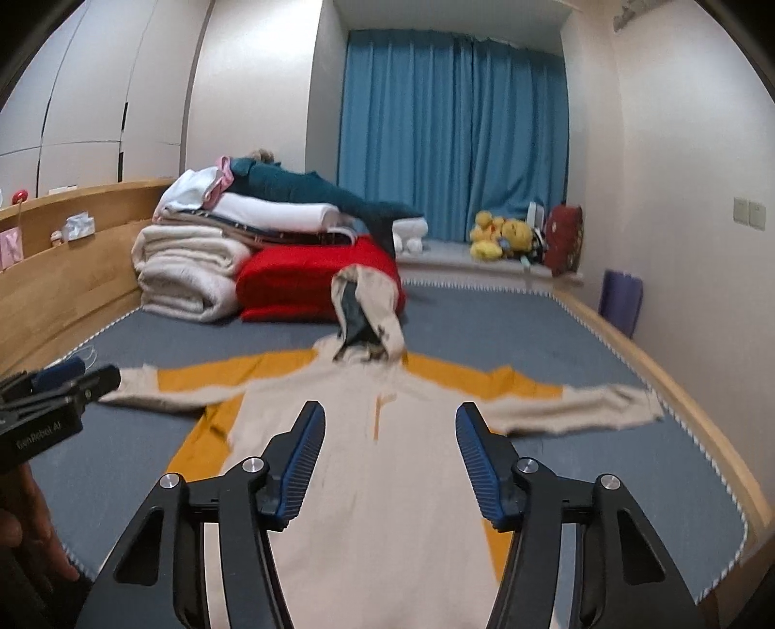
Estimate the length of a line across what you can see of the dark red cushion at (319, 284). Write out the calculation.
Physical span ≈ 25.3 cm
Endpoints: (315, 245), (323, 319)
Span in pixels = √((323 - 315)² + (319 - 245)²) = 74 px
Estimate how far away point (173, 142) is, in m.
1.113
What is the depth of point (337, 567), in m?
0.278
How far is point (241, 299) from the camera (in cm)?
97.0
